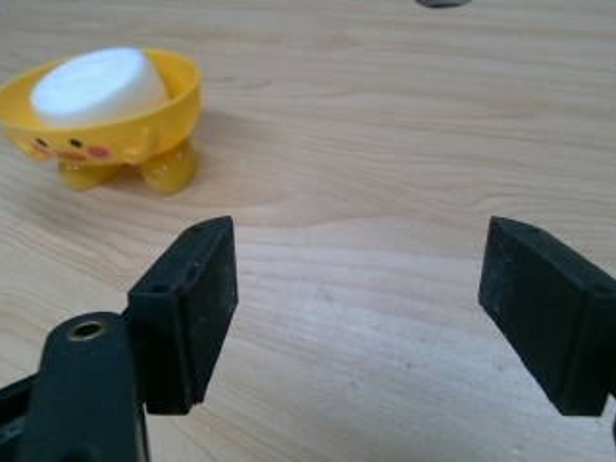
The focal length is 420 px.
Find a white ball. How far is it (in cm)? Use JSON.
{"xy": [102, 87], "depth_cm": 20.6}
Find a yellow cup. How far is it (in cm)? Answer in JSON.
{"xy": [143, 139], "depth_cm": 20.7}
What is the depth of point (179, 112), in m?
0.209
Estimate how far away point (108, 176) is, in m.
0.259
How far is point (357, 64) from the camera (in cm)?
30.2
